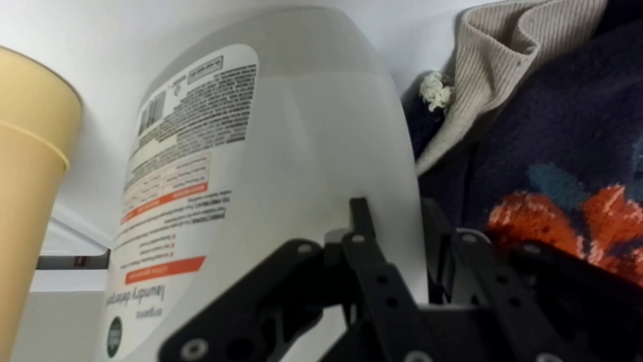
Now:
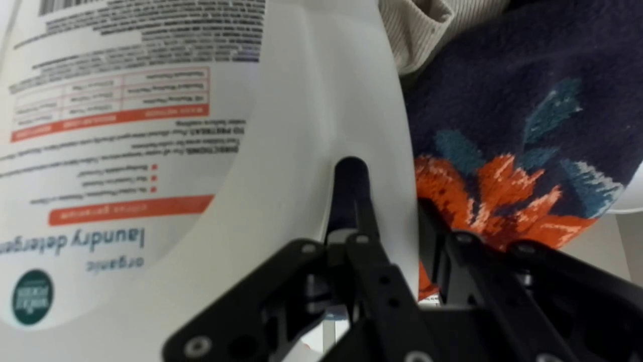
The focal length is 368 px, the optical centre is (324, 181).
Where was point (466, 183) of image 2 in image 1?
[571, 219]
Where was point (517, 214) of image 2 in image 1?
[634, 253]
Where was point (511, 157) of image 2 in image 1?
[621, 187]
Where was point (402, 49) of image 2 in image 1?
[482, 86]
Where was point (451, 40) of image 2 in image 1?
[536, 71]
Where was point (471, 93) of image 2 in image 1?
[564, 123]
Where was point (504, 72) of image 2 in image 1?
[601, 97]
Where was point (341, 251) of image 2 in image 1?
on the gripper
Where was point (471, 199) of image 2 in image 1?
[580, 236]
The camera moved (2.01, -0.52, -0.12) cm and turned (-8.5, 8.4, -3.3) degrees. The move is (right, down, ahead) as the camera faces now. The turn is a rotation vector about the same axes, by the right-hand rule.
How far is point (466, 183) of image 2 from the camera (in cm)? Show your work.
Match in image 1: (571, 219)
Lens distortion: small
Corrected for the turn = (571, 219) rotated by (8.5, -8.4, 3.3) degrees = (497, 175)
Parallax in x = 497 − 466 = 31 px
Pixels from centre = 497 − 324 = 173 px
Depth = (focal length × move right − pixels from centre × move ahead) / parallax = (368 × 2.01 − 173 × (-0.12)) / 31 = (739.68 − (-20.76)) / 31 = 760.44 / 31 = 24.5 cm
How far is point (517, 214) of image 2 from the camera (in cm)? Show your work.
Match in image 1: (634, 253)
Lens distortion: small
Corrected for the turn = (634, 253) rotated by (8.5, -8.4, 3.3) degrees = (544, 207)
Parallax in x = 544 − 517 = 27 px
Pixels from centre = 544 − 324 = 220 px
Depth = (focal length × move right − pixels from centre × move ahead) / parallax = (368 × 2.01 − 220 × (-0.12)) / 27 = (739.68 − (-26.4)) / 27 = 766.08 / 27 = 28.4 cm
